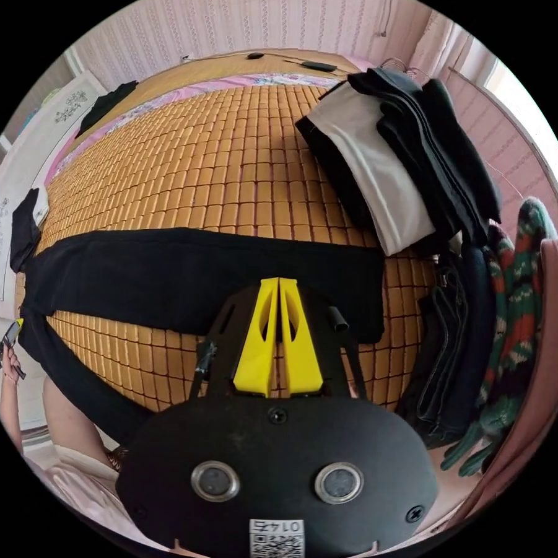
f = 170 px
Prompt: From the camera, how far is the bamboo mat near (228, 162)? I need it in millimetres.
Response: Roughly 236 mm

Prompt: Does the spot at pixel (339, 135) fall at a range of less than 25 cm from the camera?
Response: Yes

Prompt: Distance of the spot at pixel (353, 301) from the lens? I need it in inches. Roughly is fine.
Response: Roughly 7 in

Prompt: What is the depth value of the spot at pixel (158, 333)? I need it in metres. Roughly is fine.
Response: Roughly 0.18 m

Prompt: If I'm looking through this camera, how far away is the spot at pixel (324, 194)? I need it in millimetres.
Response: Roughly 221 mm

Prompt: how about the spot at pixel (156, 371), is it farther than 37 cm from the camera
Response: No

